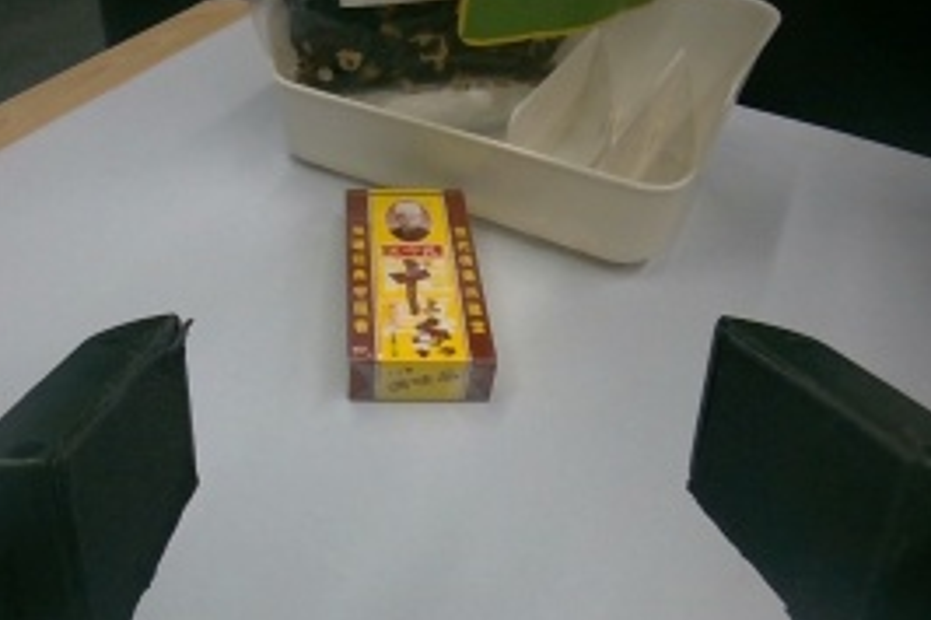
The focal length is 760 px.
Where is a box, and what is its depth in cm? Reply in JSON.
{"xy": [421, 352], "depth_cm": 30.0}
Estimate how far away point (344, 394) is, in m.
0.314
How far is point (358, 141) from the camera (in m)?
0.391
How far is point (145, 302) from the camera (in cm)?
34.4
